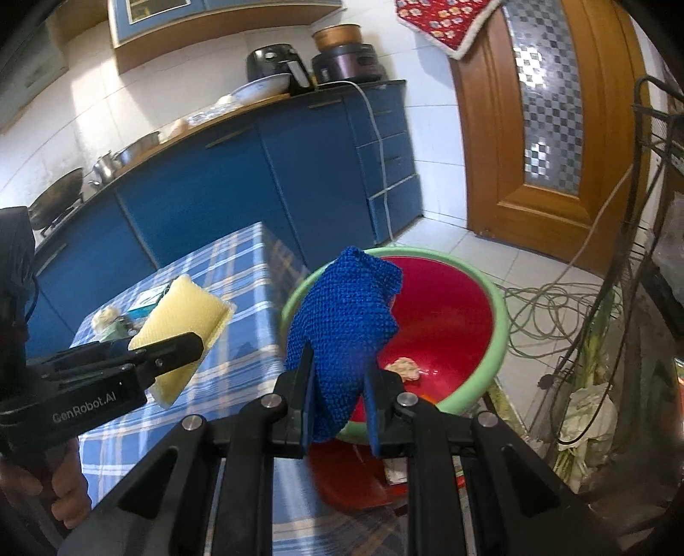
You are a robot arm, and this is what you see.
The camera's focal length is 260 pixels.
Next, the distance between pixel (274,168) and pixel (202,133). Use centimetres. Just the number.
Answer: 27.0
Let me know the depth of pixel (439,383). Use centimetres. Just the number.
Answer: 41.3
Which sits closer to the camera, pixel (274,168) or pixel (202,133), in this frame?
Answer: pixel (202,133)
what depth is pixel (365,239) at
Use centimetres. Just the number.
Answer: 118.5
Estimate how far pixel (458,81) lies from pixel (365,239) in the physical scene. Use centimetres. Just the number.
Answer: 83.6
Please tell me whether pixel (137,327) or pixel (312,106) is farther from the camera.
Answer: pixel (312,106)
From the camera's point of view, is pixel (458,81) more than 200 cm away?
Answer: nope
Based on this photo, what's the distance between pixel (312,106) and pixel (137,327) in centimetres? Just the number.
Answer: 84.4
